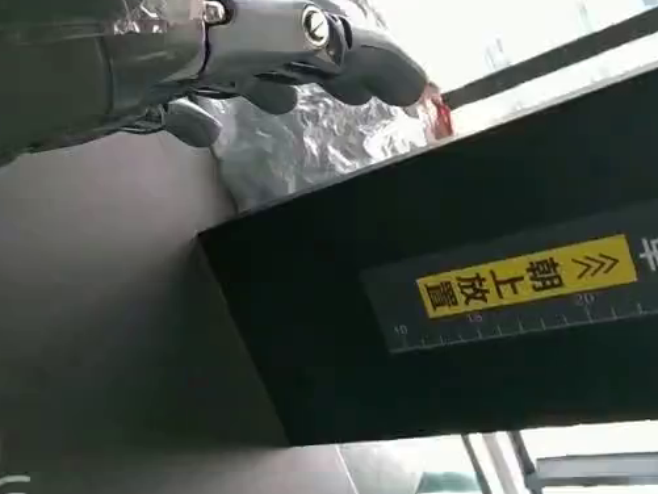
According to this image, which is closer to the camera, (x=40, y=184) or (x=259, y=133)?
(x=40, y=184)

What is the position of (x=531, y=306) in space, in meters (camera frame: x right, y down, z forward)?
(0.085, 0.025, 0.248)

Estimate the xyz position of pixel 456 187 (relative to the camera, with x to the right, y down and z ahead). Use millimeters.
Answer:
(53, -25, 246)

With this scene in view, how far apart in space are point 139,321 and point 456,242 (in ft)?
0.488

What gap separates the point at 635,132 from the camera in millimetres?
214

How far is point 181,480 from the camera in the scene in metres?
0.257

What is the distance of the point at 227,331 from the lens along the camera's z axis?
31.1 cm

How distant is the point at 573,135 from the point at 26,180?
0.729 feet

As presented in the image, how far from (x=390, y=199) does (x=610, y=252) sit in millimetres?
90

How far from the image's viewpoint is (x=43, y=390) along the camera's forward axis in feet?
0.701

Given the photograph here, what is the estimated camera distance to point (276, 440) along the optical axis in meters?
0.319

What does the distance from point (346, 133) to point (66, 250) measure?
0.215m

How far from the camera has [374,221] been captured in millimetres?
266

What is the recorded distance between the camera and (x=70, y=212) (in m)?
0.247

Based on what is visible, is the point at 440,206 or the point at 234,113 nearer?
the point at 440,206

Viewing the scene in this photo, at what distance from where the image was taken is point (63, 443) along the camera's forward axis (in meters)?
0.215

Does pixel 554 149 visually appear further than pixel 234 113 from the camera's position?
No

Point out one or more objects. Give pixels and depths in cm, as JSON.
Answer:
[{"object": "yellow label", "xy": [527, 279], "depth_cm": 24.6}]
